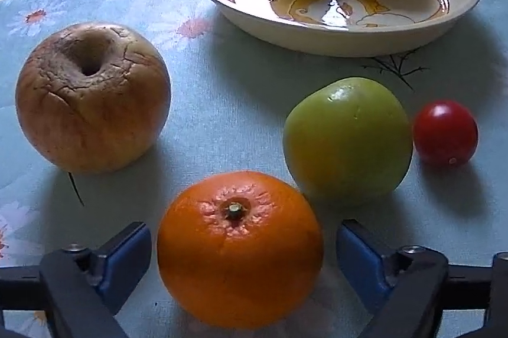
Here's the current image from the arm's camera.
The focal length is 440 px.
For the orange at (240, 250), the stationary target, which direction must the wrinkled brown apple at (93, 95) be moved horizontally in the image?
(A) left
(B) right
(B) right
The wrinkled brown apple at (93, 95) is the destination. Which way should the green apple at (347, 140) be pushed: left or right?
(A) right
(B) left
(B) left
Is the orange at (240, 250) wider than 20 mm across?
(A) No
(B) Yes
(B) Yes
Image-space vertical direction of the orange at (240, 250) relative to the wrinkled brown apple at (93, 95): up or down?
(A) up
(B) down
(B) down
To land on the orange at (240, 250), should the green apple at (347, 140) move up or down on screen?
(A) up
(B) down
(B) down
